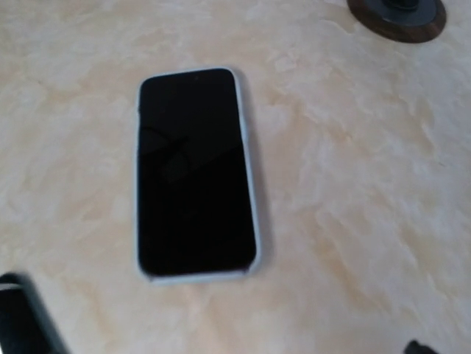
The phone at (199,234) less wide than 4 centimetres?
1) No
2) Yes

1) No

